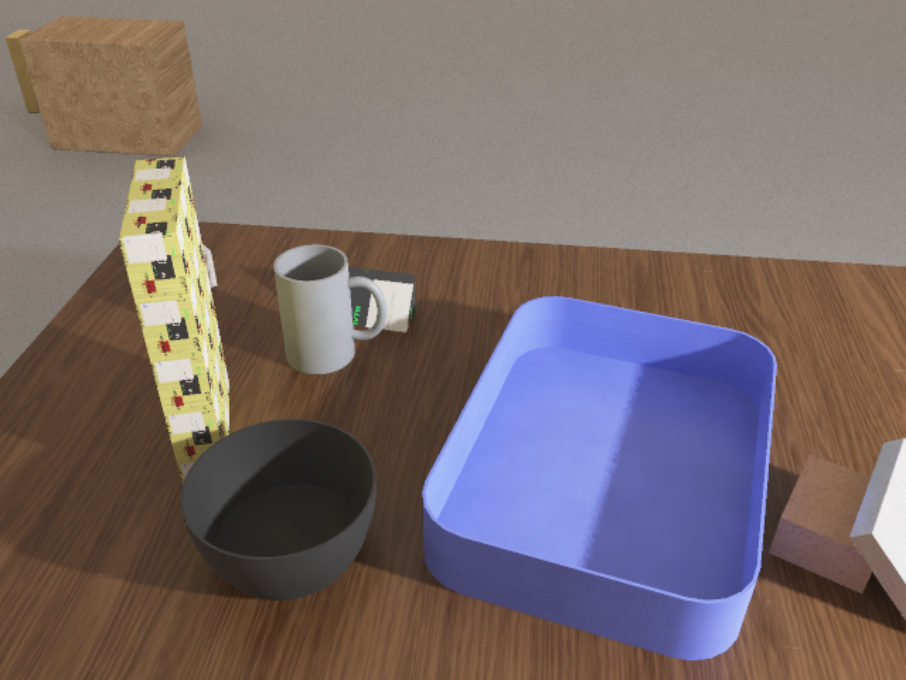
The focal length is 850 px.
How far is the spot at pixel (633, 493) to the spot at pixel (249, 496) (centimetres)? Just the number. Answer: 33
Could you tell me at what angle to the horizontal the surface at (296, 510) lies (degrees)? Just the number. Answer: 0
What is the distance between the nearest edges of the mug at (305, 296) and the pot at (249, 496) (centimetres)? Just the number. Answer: 15
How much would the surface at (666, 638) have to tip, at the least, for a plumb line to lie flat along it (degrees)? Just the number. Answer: 0
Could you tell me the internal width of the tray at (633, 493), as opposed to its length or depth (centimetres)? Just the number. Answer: 24
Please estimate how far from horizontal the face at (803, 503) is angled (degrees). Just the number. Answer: 0
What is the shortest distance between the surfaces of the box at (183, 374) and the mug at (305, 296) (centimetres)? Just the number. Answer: 6
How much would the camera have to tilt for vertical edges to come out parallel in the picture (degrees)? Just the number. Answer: 36
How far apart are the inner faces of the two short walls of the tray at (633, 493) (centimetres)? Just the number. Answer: 33
